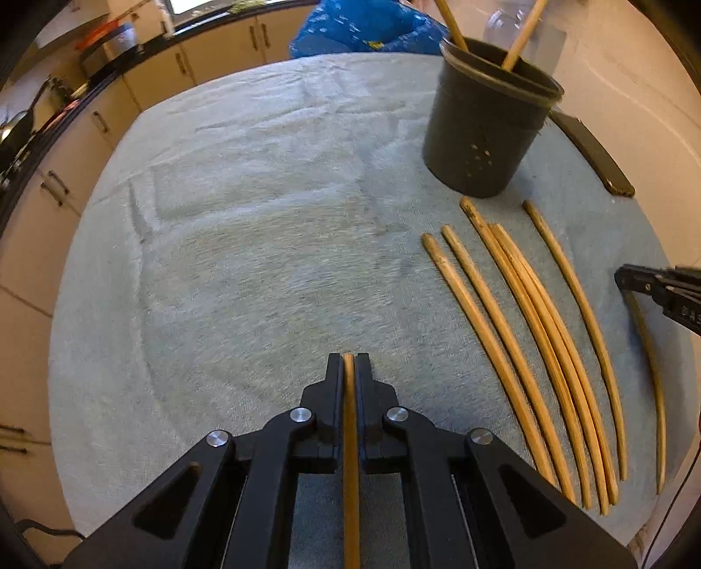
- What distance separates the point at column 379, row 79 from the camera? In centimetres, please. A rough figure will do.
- The depth of the point at column 379, row 79 is 25 cm.
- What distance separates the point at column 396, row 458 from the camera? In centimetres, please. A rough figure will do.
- The depth of the point at column 396, row 458 is 6 cm.
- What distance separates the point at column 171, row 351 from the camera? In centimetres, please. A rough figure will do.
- The depth of the point at column 171, row 351 is 13 cm.
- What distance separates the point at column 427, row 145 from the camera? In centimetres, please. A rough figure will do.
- The depth of the point at column 427, row 145 is 17 cm.
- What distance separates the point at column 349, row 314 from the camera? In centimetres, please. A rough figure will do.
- The depth of the point at column 349, row 314 is 14 cm.
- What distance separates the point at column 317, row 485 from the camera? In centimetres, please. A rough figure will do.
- The depth of the point at column 317, row 485 is 11 cm.
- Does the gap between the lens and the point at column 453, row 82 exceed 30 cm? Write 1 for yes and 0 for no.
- 0
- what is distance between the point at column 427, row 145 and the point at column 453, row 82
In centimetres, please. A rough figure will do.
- The distance of the point at column 427, row 145 from the point at column 453, row 82 is about 6 cm.
